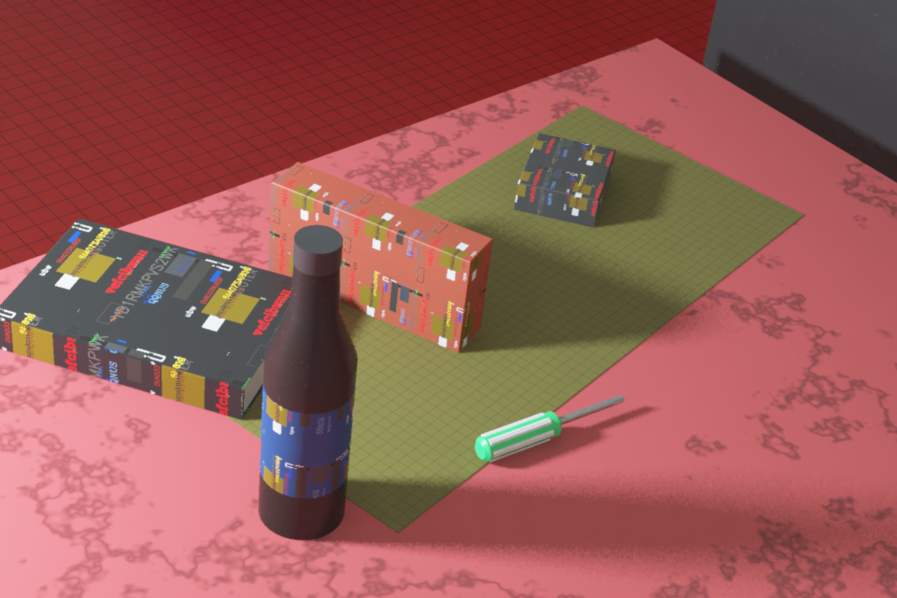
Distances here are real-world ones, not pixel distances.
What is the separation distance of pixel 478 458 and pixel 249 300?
0.221 m

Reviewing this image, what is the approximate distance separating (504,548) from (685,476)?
161 mm

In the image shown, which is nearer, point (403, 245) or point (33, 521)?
point (33, 521)

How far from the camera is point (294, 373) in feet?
3.418

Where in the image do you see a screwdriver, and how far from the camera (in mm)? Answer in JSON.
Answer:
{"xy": [532, 431], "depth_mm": 1211}

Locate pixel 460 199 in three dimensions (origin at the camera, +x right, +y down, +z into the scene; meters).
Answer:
(0.010, -0.088, 1.472)

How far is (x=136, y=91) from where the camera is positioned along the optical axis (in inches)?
117.76

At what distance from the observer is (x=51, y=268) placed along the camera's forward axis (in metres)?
1.286

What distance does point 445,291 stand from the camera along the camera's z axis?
1274 millimetres

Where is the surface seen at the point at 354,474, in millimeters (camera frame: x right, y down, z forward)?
(-67, 125, 1182)

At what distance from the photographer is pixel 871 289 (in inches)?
56.18

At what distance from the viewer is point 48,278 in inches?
50.22

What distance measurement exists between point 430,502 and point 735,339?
32.7 centimetres

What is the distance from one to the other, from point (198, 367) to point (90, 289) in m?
0.124

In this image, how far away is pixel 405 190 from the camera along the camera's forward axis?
1.476 m

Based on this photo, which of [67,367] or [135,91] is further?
[135,91]

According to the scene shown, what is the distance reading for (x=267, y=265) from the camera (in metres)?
1.368

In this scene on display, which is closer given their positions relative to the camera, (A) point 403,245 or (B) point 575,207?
(A) point 403,245

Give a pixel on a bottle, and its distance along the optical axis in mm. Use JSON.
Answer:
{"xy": [308, 397], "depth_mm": 1049}
